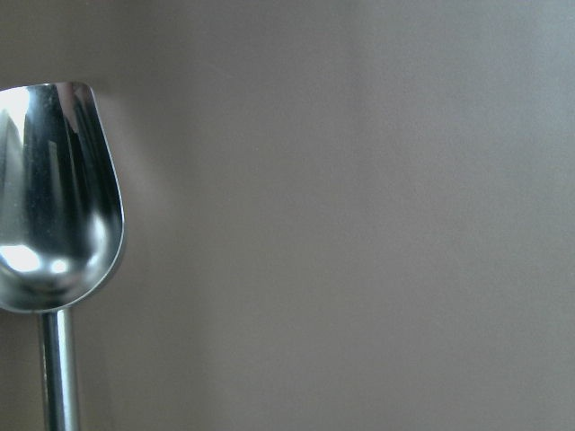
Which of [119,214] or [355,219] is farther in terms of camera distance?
[355,219]

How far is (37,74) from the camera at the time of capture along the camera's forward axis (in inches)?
10.81

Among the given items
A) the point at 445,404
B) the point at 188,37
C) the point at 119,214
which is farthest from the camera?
the point at 445,404

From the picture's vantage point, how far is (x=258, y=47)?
10.99 inches

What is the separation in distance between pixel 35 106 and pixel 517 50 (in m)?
0.32

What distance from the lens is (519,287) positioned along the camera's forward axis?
295mm

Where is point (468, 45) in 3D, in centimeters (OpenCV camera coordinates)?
(12.3, -11.6, 28.4)

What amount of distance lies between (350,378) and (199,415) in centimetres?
11.0

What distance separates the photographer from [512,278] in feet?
0.97

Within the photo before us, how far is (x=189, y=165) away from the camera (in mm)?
282

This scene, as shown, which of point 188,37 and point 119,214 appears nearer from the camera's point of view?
point 119,214

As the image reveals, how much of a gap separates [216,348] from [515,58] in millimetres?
289

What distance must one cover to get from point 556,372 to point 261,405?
21.5cm

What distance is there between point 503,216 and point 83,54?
30.7 centimetres

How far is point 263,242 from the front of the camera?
0.941 feet

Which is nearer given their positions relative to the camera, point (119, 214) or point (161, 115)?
point (119, 214)

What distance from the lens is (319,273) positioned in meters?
0.29

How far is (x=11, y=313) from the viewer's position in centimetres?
28.2

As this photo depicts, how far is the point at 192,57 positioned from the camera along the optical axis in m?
0.28

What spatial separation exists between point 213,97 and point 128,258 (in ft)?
0.41

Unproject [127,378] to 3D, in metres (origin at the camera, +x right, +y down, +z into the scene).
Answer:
(-0.113, 0.115, 0.289)

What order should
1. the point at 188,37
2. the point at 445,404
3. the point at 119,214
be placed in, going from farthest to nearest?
the point at 445,404
the point at 188,37
the point at 119,214

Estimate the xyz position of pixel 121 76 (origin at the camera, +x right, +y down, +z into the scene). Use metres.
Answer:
(-0.111, -0.092, 0.277)
